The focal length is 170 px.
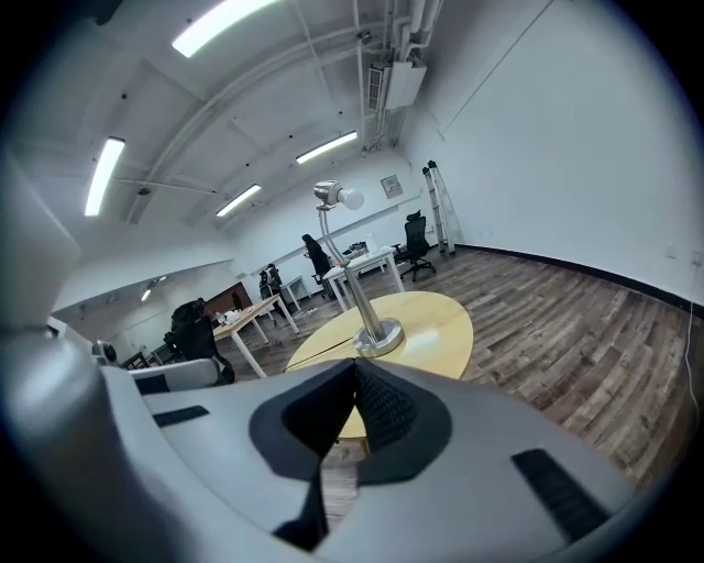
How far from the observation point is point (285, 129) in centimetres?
241.9

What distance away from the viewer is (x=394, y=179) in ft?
13.520

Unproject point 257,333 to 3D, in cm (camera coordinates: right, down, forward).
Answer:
(-233.4, 143.0, 365.0)

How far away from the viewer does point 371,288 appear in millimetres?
3441

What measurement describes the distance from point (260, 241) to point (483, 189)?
5.642m

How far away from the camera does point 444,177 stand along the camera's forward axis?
2.762m

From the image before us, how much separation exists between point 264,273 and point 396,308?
3.875 metres

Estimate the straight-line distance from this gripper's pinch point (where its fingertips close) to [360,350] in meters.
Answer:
0.373

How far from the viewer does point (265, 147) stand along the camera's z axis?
263.5cm

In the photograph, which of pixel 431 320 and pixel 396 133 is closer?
pixel 431 320

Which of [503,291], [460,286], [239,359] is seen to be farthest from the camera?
[239,359]

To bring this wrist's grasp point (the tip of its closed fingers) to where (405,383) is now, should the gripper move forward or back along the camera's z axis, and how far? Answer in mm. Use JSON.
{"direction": "back", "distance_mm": 43}

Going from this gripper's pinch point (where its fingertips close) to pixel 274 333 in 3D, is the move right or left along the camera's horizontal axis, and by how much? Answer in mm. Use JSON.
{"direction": "left", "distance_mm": 1653}

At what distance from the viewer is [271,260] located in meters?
4.898

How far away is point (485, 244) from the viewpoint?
2449mm

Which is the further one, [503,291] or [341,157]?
[341,157]

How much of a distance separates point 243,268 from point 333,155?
4.495 metres

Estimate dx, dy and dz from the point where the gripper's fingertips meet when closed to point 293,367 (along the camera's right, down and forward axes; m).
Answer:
(-0.201, 0.269, 0.411)

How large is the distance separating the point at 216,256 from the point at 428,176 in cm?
606.2

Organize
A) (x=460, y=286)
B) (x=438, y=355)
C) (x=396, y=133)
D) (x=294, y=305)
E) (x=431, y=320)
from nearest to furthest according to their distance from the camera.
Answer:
(x=438, y=355)
(x=431, y=320)
(x=460, y=286)
(x=396, y=133)
(x=294, y=305)

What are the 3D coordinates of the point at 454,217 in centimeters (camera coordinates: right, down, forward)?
(216.3, -124.4, 308.3)

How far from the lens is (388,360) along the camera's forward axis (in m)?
0.391

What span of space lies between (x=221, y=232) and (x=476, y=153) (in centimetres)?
672.6

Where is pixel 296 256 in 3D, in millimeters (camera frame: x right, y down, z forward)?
(-1696, -579, 4845)

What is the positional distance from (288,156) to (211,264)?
388.8cm

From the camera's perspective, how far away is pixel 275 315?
4714 mm
